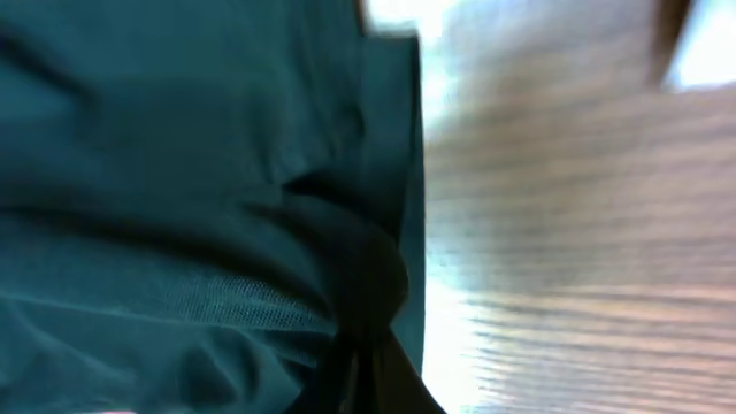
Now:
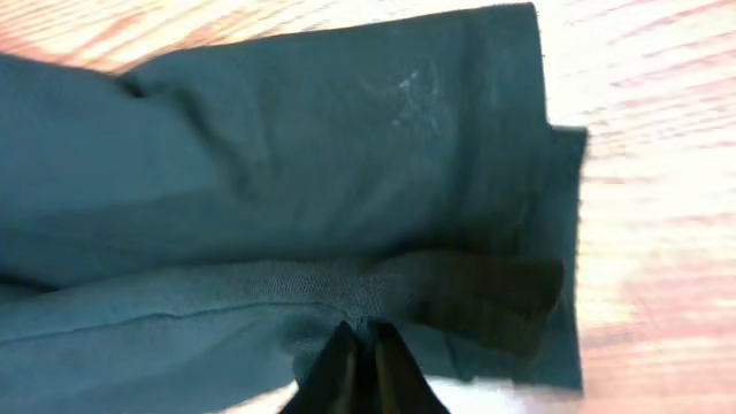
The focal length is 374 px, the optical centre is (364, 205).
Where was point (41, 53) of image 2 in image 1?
out of view
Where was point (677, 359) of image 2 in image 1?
out of view
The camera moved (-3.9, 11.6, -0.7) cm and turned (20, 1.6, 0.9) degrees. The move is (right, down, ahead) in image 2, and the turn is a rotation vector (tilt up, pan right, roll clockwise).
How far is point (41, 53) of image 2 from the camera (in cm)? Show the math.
Match in image 1: out of view, so can't triangulate
Depth ~ 22.4 cm
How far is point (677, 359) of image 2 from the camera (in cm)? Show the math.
Match in image 1: out of view, so can't triangulate
Depth ~ 15.3 cm
